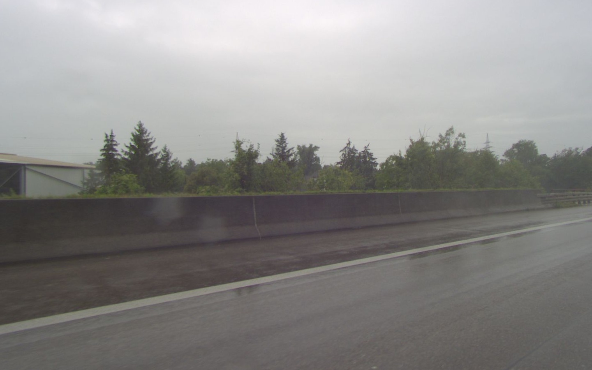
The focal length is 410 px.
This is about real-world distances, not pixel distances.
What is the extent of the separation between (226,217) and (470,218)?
1162 cm

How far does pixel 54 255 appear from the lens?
7.78 meters

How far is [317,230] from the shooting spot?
12.2 metres

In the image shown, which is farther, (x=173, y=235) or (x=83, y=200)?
(x=173, y=235)

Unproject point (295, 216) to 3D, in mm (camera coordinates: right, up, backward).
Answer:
(-3, -898, -11934)

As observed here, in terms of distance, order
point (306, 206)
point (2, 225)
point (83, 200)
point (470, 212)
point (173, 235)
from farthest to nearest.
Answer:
point (470, 212) > point (306, 206) > point (173, 235) > point (83, 200) > point (2, 225)

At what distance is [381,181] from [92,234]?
33662mm

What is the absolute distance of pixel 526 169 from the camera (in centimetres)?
3476

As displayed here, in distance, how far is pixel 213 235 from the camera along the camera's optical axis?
33.1ft

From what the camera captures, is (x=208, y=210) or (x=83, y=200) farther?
(x=208, y=210)

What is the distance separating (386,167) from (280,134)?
1491 centimetres

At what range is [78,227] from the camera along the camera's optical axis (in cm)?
819

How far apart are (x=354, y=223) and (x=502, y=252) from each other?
527 centimetres

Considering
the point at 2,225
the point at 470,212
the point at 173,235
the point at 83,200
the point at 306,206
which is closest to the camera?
the point at 2,225

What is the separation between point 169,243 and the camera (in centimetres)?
923

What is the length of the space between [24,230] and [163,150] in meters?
40.9

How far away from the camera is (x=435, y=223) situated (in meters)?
15.1

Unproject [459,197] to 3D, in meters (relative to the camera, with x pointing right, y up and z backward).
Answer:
(7.21, -0.53, -18.16)

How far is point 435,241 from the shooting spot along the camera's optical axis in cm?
1031

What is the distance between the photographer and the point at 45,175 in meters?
41.7

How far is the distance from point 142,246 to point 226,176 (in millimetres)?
8839

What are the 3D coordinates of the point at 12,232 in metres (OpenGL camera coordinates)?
(-5.23, -0.85, -7.49)

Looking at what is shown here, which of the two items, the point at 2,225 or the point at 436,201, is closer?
the point at 2,225
